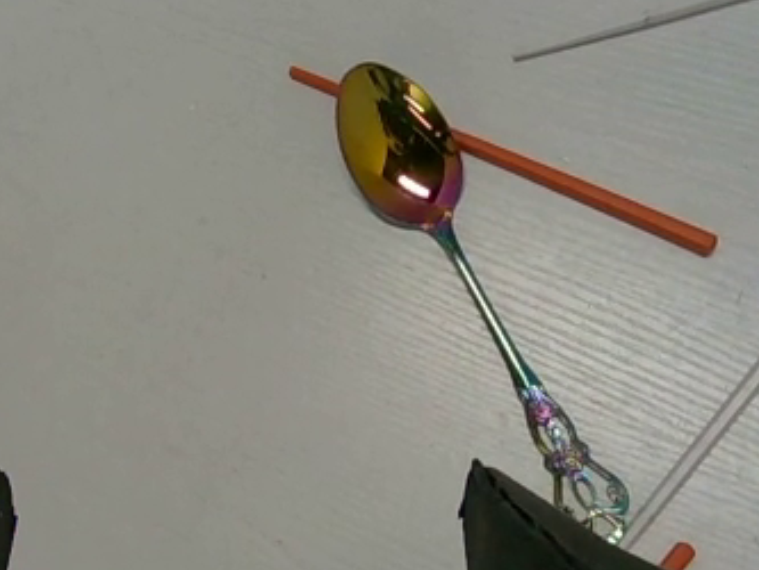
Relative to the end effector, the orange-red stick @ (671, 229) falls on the right.
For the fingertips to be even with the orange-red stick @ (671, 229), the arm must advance 16.9 cm.
